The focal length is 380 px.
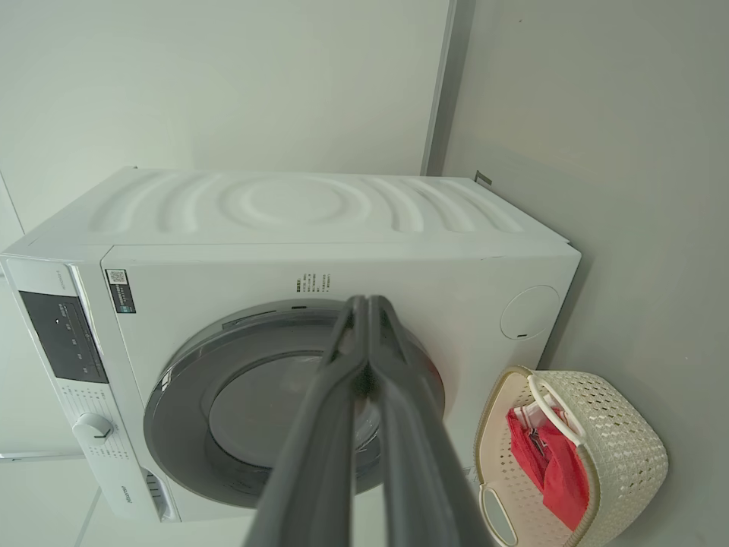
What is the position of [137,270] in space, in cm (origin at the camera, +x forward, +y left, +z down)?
(42.1, 26.3, -0.3)

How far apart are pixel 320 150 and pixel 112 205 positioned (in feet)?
1.96

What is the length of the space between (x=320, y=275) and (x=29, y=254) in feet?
1.07

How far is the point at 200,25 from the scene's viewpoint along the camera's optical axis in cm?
81.7

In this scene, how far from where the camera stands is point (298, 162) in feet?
3.42

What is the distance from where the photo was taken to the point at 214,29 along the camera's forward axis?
2.717 ft

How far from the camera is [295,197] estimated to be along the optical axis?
0.69 metres

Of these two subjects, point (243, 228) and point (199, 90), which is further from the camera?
point (199, 90)

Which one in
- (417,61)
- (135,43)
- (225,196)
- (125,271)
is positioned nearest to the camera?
(125,271)

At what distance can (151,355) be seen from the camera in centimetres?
47.5

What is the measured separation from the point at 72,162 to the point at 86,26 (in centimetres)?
31.8

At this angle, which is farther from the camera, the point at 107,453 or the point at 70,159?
the point at 70,159

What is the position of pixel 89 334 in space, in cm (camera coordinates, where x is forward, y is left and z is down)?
(43.4, 33.3, 7.4)

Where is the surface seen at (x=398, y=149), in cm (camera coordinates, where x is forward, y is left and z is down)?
(108.7, -9.5, -36.2)

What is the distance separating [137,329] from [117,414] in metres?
0.15

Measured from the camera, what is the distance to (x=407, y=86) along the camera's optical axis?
1.01 metres

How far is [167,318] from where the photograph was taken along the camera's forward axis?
1.522 feet

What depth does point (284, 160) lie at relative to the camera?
3.386 feet

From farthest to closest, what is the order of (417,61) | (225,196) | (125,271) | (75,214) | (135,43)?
(417,61), (135,43), (225,196), (75,214), (125,271)

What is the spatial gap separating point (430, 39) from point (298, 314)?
33.66 inches

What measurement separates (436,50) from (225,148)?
2.017 feet

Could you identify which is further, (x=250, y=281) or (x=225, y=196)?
(x=225, y=196)

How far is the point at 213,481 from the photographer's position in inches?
22.97
